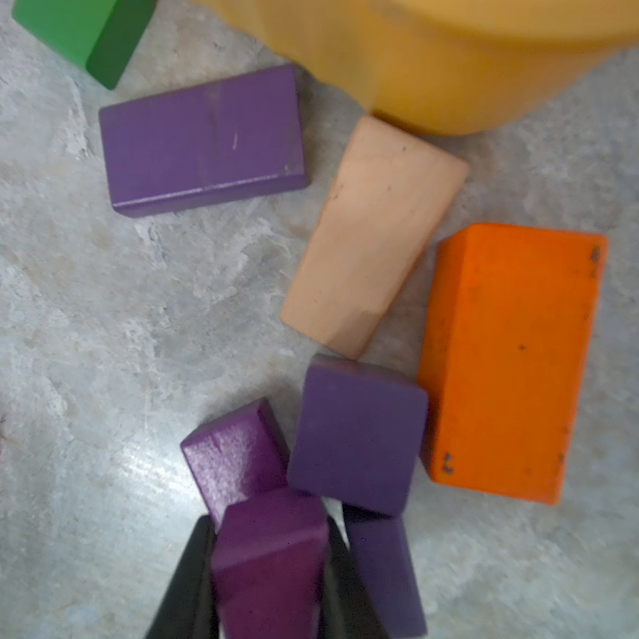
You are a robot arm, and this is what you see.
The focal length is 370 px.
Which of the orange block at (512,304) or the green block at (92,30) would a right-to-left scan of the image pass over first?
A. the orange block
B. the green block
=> A.
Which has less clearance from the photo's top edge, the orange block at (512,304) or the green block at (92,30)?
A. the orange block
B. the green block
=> B.
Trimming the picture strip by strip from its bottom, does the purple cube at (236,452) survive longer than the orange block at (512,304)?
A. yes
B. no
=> B.
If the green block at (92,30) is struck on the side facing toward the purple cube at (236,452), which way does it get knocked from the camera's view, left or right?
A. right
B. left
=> B.
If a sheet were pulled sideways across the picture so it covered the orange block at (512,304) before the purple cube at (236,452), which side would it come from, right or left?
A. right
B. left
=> A.
